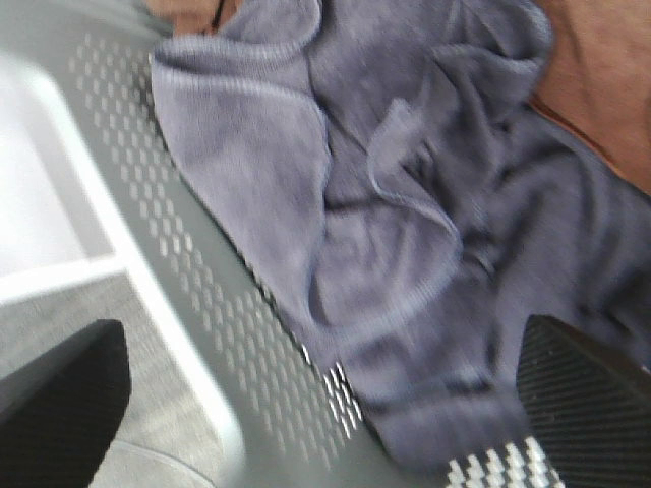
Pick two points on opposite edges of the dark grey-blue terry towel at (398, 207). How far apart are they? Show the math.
Real size ≈ 17.5 cm
Endpoints: (266, 283), (548, 122)
Size in the image = √((548 - 266)² + (283 - 122)²) = 325 px
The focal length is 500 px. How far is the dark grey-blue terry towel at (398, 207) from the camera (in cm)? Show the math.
Depth = focal length × real size / size in the image = 500 × 17.5 / 325 = 26.9 cm
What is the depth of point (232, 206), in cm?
28.8
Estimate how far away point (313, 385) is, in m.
0.270
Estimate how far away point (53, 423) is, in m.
0.089
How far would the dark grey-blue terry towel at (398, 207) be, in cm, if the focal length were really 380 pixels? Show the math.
Depth = focal length × real size / size in the image = 380 × 17.5 / 325 = 20.5 cm
